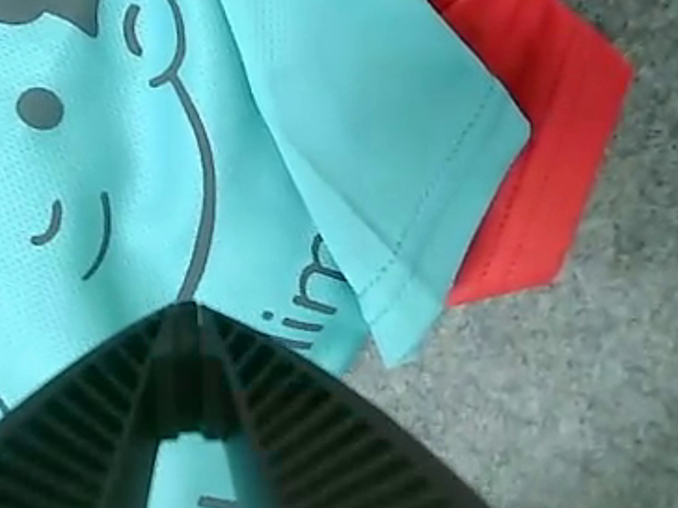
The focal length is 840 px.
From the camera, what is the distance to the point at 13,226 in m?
0.175

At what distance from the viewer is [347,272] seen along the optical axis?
195mm

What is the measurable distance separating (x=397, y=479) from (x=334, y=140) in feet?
0.345

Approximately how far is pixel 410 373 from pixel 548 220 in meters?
0.057

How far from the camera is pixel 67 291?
0.589ft

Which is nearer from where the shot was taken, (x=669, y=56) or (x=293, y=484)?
(x=293, y=484)

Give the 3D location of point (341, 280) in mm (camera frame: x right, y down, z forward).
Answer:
(1, 6, 204)

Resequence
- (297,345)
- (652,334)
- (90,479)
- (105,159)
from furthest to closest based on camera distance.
(652,334) > (297,345) > (105,159) > (90,479)

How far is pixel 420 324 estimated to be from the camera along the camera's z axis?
19.9cm

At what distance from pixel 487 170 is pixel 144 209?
82mm

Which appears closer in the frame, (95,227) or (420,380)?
(95,227)

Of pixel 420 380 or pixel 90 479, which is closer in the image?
pixel 90 479

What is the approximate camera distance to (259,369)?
0.113 meters

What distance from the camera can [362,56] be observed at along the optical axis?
182mm

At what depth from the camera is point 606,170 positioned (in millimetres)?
228

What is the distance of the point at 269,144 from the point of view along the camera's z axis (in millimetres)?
188

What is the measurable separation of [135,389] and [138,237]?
0.283 feet

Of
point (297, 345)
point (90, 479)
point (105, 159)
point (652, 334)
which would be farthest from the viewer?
point (652, 334)

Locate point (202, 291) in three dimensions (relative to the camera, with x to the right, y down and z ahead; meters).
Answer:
(-0.032, 0.009, 0.194)

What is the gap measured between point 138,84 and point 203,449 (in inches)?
3.36

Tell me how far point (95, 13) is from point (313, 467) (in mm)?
121

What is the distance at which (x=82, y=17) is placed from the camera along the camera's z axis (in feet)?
0.572

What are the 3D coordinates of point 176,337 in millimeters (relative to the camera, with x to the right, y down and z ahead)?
(-23, 12, 120)
